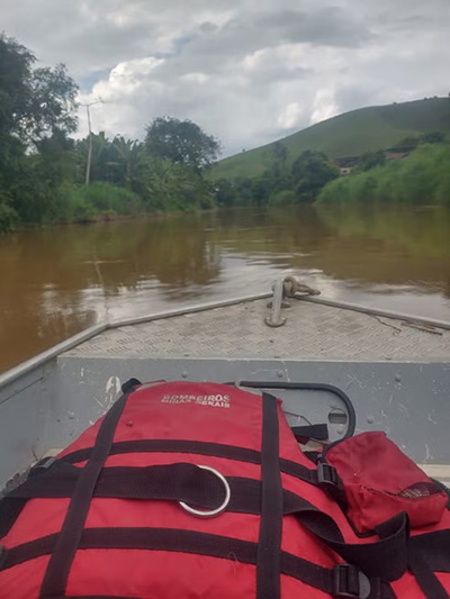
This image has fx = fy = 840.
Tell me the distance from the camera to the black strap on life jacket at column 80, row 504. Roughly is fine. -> Estimated at 41 inches.
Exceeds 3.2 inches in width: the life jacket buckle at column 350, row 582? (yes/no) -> no
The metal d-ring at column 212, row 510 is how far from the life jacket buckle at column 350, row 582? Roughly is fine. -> Straight line: 8 inches.
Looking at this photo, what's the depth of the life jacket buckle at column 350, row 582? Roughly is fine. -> It's roughly 41 inches from the lens.
